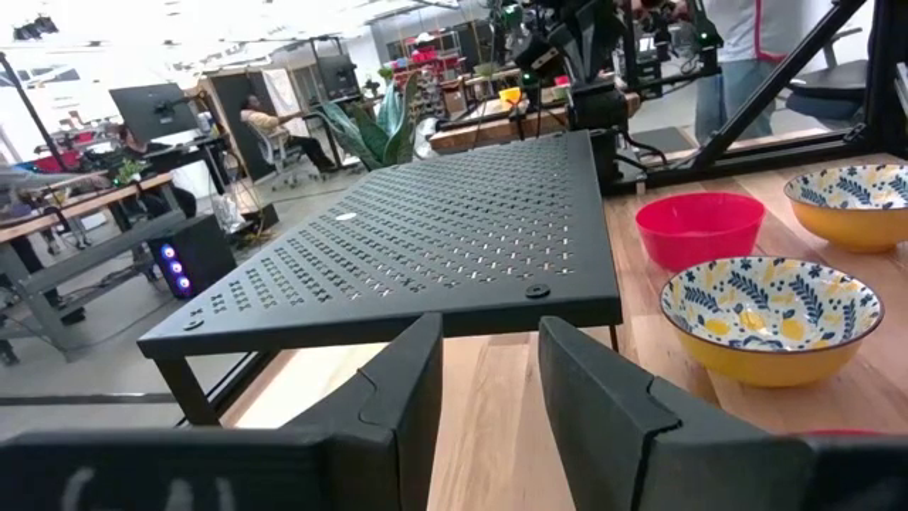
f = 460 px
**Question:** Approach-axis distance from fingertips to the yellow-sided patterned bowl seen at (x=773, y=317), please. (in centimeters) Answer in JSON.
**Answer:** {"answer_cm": 20.8}

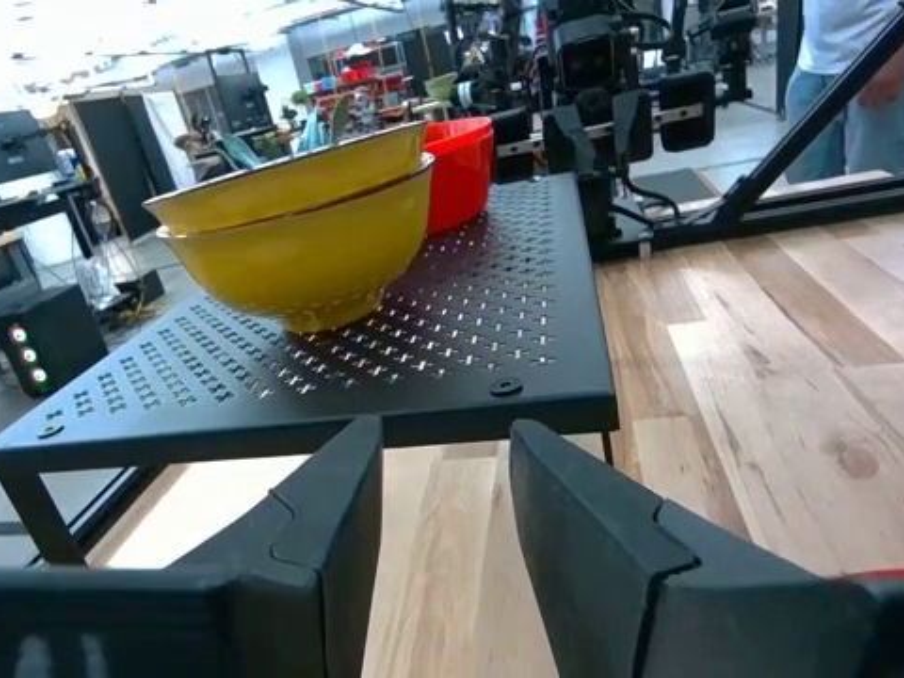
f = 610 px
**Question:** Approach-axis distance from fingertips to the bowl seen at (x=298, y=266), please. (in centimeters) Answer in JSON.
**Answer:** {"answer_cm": 12.9}

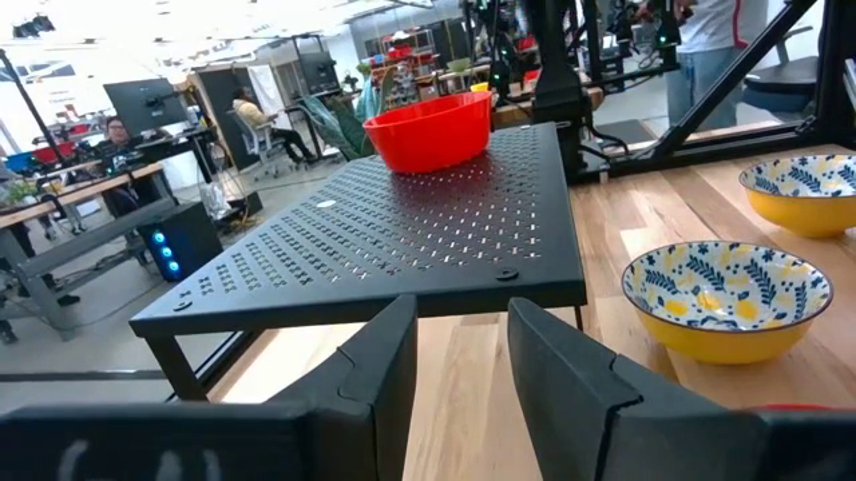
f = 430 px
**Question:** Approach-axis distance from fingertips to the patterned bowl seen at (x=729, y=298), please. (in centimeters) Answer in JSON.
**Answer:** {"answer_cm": 20.8}

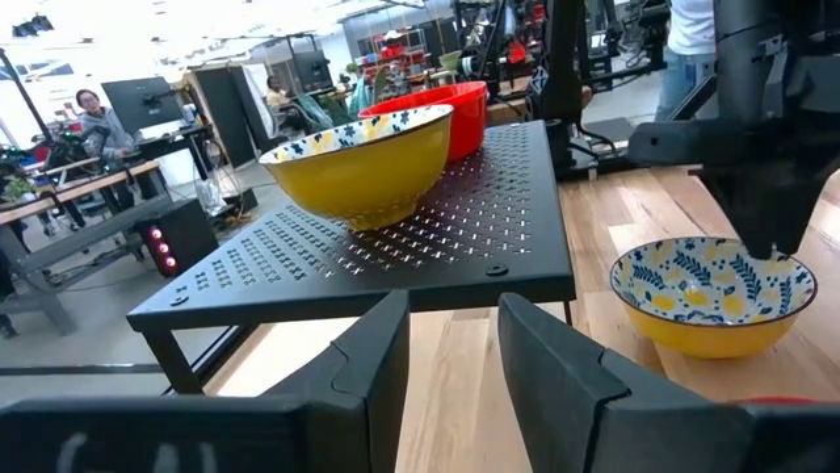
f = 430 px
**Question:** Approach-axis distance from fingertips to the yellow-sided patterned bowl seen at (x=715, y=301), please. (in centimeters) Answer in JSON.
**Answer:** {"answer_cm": 20.3}

